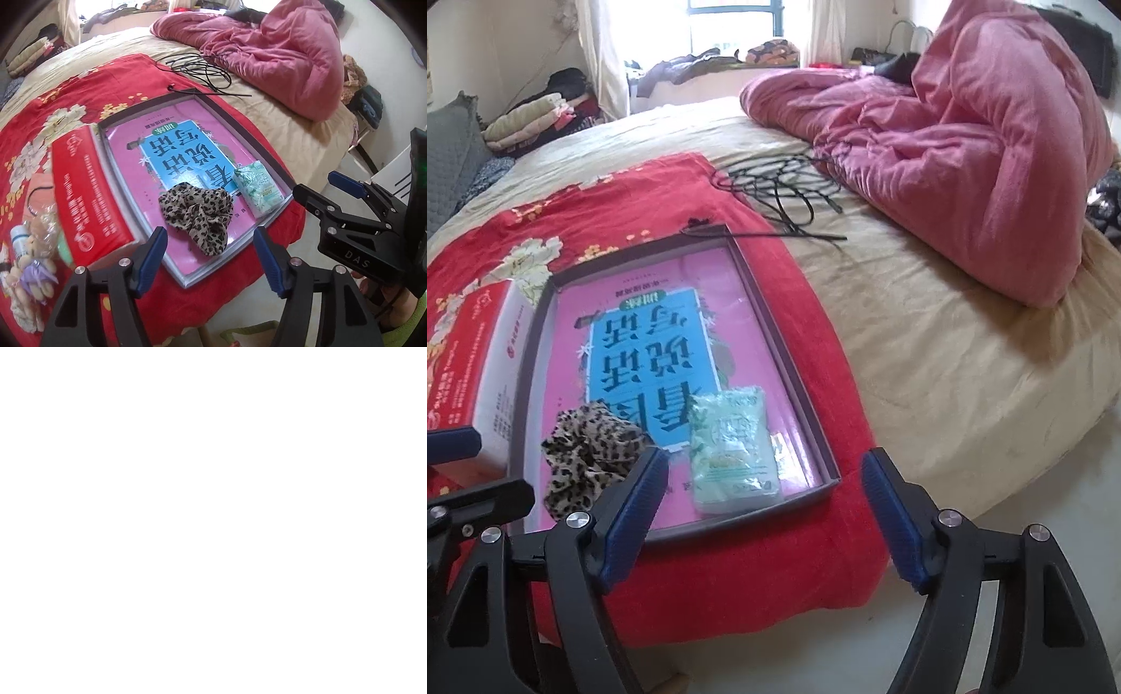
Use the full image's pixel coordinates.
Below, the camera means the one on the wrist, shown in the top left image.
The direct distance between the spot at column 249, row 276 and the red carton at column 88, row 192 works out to 24 cm.
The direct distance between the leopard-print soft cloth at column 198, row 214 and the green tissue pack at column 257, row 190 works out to 9 cm.
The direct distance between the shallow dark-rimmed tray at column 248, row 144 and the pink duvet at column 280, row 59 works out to 33 cm.
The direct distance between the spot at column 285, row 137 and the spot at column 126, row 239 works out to 38 cm.
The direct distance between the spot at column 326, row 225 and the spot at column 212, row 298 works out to 17 cm.
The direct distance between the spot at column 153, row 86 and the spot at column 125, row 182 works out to 29 cm.
